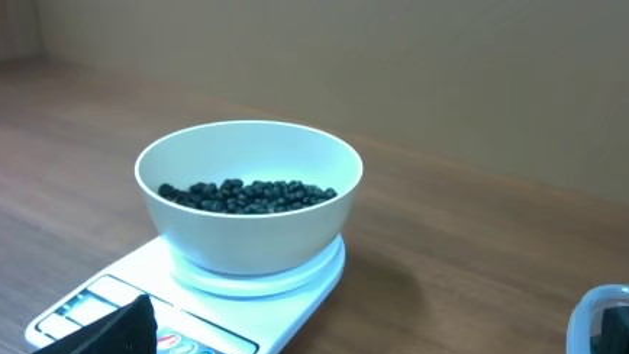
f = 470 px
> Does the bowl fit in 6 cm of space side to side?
no
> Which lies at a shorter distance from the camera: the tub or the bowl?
the tub
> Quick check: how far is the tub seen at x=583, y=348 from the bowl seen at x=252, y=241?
20.6 cm
